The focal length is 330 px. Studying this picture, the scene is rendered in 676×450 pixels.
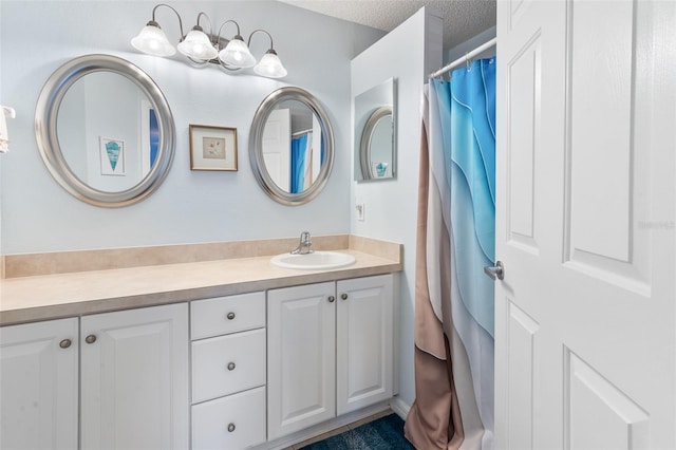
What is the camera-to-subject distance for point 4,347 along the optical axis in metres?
1.07

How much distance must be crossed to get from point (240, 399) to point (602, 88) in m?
1.62

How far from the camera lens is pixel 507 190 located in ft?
3.42

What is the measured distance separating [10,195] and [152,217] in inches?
22.3

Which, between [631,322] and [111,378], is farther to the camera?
[111,378]

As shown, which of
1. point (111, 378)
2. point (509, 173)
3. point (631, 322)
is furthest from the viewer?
point (111, 378)

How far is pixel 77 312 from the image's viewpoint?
116cm

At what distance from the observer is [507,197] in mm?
1043

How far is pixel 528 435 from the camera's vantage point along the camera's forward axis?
0.91 metres

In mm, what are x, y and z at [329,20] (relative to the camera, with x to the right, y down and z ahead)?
(-59, -1352, 2150)

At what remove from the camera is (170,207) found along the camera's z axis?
1784mm

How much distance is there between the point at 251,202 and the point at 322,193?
478mm

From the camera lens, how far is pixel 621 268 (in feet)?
1.88

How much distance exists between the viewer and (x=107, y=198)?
162cm

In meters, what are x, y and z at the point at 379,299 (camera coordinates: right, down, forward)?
(0.23, 0.41, 1.78)

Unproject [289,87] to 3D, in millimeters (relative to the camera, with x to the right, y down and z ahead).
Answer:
(-301, -862, 2033)

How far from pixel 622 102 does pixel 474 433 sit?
4.75ft

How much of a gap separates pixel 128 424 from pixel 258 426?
53 centimetres

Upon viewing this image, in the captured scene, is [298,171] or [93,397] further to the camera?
[298,171]

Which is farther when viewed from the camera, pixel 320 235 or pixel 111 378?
pixel 320 235

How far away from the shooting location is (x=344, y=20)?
7.20ft

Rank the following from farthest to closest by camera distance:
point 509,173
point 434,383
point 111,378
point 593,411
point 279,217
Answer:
point 279,217 > point 434,383 > point 111,378 > point 509,173 > point 593,411

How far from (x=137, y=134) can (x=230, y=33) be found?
0.80 m
